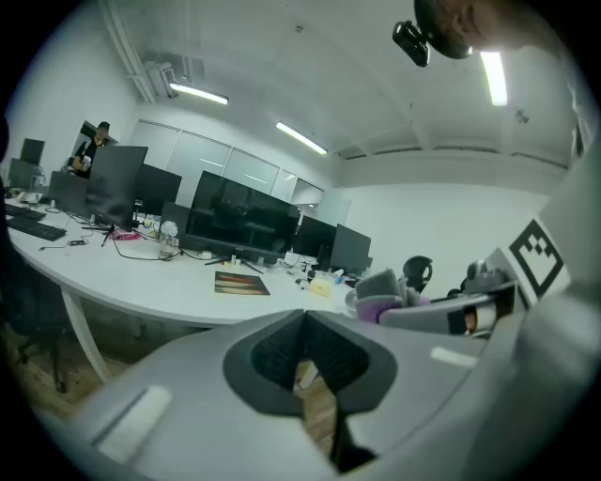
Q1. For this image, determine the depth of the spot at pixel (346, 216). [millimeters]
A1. In this image, the depth of the spot at pixel (346, 216) is roughly 3435 millimeters.

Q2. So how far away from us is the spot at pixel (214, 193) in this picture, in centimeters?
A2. Seen from the camera, the spot at pixel (214, 193) lies at a depth of 65.8 centimeters.

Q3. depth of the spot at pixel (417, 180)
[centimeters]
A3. The spot at pixel (417, 180) appears at a camera distance of 230.9 centimeters.

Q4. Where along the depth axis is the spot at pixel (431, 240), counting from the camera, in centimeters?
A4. The camera is separated from the spot at pixel (431, 240) by 194.4 centimeters.

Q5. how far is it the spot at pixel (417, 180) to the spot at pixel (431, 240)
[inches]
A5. Taking depth into account, the spot at pixel (417, 180) and the spot at pixel (431, 240) are 50.8 inches apart.

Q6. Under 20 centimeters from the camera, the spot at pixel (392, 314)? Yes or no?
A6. Yes.

